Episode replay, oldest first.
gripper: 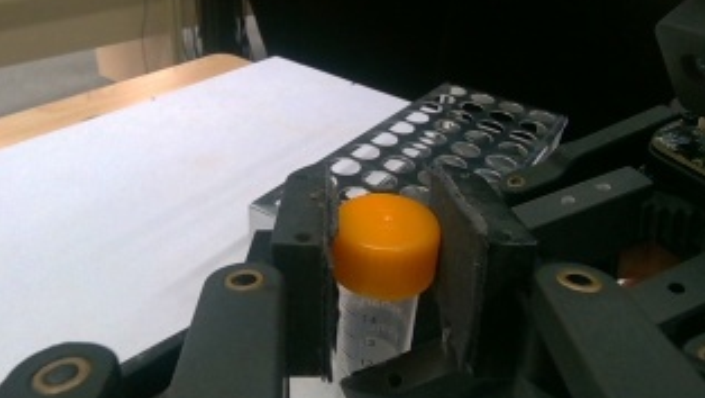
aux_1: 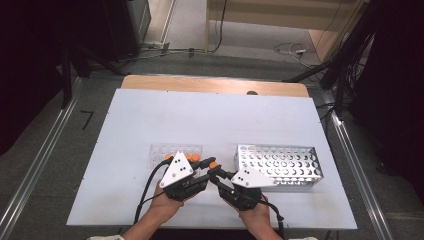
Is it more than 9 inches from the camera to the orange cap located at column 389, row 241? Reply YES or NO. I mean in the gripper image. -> NO.
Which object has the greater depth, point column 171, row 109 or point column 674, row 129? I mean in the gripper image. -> Point column 171, row 109.
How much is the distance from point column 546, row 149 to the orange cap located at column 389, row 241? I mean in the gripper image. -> 11.2 inches.
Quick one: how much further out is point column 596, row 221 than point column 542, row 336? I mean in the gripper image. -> 2.2 inches.
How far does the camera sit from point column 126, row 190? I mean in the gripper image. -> 14.4 inches.
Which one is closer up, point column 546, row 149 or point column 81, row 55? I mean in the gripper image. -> Point column 546, row 149.
